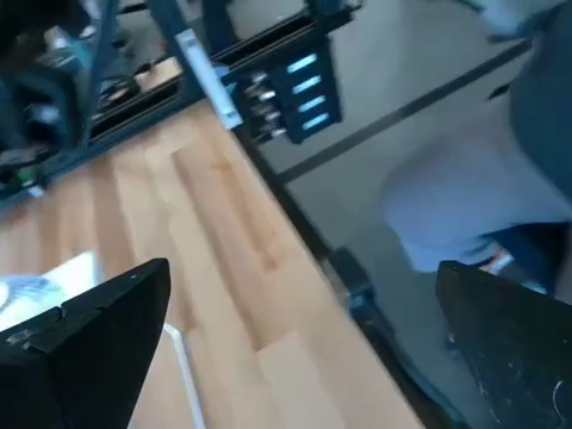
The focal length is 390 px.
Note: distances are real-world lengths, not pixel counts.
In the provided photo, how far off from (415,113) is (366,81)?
367mm

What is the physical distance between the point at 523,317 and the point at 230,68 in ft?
2.103

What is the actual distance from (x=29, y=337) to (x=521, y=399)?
0.094 metres

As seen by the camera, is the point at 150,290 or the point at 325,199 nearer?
the point at 150,290

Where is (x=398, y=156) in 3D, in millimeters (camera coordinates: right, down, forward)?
(476, -245, 1661)

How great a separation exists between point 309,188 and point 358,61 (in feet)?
3.071

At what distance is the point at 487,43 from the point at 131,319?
2.355 metres

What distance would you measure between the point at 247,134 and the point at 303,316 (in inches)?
11.66

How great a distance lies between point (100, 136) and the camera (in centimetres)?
62.9

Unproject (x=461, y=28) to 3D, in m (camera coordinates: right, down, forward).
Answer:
(0.950, -1.011, 2.123)

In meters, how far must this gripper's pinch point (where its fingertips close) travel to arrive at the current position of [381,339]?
0.260

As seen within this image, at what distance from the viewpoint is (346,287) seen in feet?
1.081

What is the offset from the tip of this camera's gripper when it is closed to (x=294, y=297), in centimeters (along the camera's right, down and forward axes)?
(0.3, 6.4, 28.4)

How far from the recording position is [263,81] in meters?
0.685

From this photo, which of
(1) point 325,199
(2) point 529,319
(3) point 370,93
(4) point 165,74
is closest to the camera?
(2) point 529,319

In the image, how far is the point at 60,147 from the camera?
0.255 meters

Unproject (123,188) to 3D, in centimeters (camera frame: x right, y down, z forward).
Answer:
(-24.3, -3.8, 56.5)

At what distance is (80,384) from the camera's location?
0.064m

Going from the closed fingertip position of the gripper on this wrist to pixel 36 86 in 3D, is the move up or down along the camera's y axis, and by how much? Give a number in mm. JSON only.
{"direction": "up", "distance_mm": 96}

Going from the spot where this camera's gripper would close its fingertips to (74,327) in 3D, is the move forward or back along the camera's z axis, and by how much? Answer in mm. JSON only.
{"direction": "back", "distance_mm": 44}

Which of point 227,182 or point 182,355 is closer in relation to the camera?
point 182,355

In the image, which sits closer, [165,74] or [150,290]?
[150,290]

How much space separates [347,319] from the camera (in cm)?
36.7

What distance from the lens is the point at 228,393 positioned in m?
0.352

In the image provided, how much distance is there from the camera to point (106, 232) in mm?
517

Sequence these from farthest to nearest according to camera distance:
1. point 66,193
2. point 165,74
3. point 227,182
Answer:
1. point 165,74
2. point 66,193
3. point 227,182

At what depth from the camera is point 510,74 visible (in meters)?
1.808
